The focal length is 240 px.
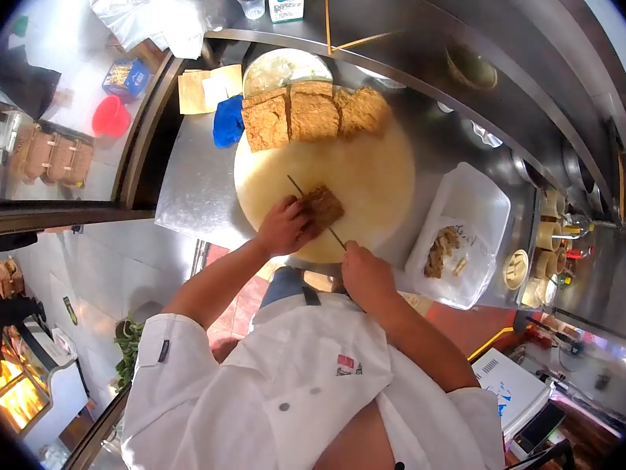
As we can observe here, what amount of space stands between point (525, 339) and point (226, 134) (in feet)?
10.866

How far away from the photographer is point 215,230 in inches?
25.39

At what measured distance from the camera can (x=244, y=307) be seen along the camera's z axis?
1.529 m

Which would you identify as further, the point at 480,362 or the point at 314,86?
the point at 480,362

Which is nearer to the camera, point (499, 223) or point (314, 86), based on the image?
point (314, 86)

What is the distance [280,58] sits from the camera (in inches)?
20.60

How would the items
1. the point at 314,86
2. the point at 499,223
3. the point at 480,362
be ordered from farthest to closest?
1. the point at 480,362
2. the point at 499,223
3. the point at 314,86

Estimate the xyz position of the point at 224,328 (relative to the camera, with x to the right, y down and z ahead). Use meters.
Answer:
(-0.648, 0.691, 1.587)

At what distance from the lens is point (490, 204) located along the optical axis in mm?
603

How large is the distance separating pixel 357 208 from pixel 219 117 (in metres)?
0.461

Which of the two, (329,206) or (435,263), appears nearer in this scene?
(329,206)

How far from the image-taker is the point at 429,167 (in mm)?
711

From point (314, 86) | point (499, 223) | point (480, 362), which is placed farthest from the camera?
point (480, 362)

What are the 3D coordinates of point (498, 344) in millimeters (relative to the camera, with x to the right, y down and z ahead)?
(1946, 1190, 1779)

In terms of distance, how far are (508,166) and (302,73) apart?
906 mm

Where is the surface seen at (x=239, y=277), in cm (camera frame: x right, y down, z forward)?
(-15.5, 9.0, 48.5)

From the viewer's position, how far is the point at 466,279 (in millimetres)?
678

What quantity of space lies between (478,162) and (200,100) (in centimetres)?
101.4

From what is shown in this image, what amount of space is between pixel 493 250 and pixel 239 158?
0.823 metres

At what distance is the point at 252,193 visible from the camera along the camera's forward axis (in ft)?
1.853

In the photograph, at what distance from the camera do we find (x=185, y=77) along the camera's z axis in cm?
50.5

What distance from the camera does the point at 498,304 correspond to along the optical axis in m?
0.804

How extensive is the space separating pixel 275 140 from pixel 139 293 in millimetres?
1647
